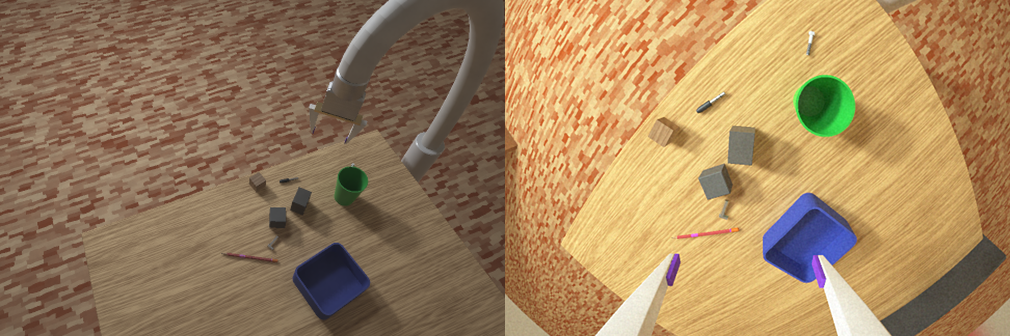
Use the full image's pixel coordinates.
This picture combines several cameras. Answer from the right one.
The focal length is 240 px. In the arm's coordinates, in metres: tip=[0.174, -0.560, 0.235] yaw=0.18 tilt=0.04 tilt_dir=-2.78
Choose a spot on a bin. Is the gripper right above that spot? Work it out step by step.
Bin: at (807, 237)
Spot straight below the gripper: (753, 141)
Offset right in the picture ≈ 0.115 m
Offset up in the picture ≈ -0.208 m
Picture right, in the arm's axes = (cos(yaw), sin(yaw)) = (cos(0.18), sin(0.18)) = (0.984, 0.179)
Picture up, in the arm's axes = (-sin(yaw), cos(yaw)) = (-0.179, 0.984)
Move = offset right × picture right + offset up × picture up = 0.115 × (0.984, 0.179) + (-0.208) × (-0.179, 0.984) = (0.150, -0.184) m
Goal = tip + move = (0.174, -0.560) + (0.150, -0.184) = (0.324, -0.744) m
Distance to move = √(0.150² + (-0.184)²) = 0.237 m
Lined up (within 0.02 m)? 0.237 ≥ 0.02, so no
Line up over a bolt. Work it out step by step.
Bolt: at (810, 43)
Spot straight below the gripper: (753, 141)
Offset right in the picture ≈ 0.091 m
Offset up in the picture ≈ 0.159 m
Picture right, in the arm's axes = (cos(yaw), sin(yaw)) = (cos(0.18), sin(0.18)) = (0.984, 0.179)
Picture up, in the arm's axes = (-sin(yaw), cos(yaw)) = (-0.179, 0.984)
Move = offset right × picture right + offset up × picture up = 0.091 × (0.984, 0.179) + 0.159 × (-0.179, 0.984) = (0.061, 0.173) m
Goal = tip + move = (0.174, -0.560) + (0.061, 0.173) = (0.235, -0.387) m
Distance to move = √(0.061² + 0.173²) = 0.183 m
Already lined up (within 0.02 m)? 0.183 ≥ 0.02, so no
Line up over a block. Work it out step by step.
Block: at (741, 145)
Spot straight below the gripper: (753, 141)
Offset right in the picture ≈ -0.018 m
Offset up in the picture ≈ -0.006 m
Picture right, in the arm's axes = (cos(yaw), sin(yaw)) = (cos(0.18), sin(0.18)) = (0.984, 0.179)
Picture up, in the arm's axes = (-sin(yaw), cos(yaw)) = (-0.179, 0.984)
Move = offset right × picture right + offset up × picture up = -0.018 × (0.984, 0.179) + (-0.006) × (-0.179, 0.984) = (-0.017, -0.009) m
Goal = tip + move = (0.174, -0.560) + (-0.017, -0.009) = (0.157, -0.569) m
Distance to move = √((-0.017)² + (-0.009)²) = 0.019 m
Already lined up (within 0.02 m)? 0.019 < 0.02, so yes
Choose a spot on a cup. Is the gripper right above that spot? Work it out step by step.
Cup: at (824, 105)
Spot straight below the gripper: (753, 141)
Offset right in the picture ≈ 0.119 m
Offset up in the picture ≈ 0.056 m
Picture right, in the arm's axes = (cos(yaw), sin(yaw)) = (cos(0.18), sin(0.18)) = (0.984, 0.179)
Picture up, in the arm's axes = (-sin(yaw), cos(yaw)) = (-0.179, 0.984)
Move = offset right × picture right + offset up × picture up = 0.119 × (0.984, 0.179) + 0.056 × (-0.179, 0.984) = (0.107, 0.076) m
Goal = tip + move = (0.174, -0.560) + (0.107, 0.076) = (0.281, -0.484) m
Distance to move = √(0.107² + 0.076²) = 0.131 m
Lined up (within 0.02 m)? 0.131 ≥ 0.02, so no
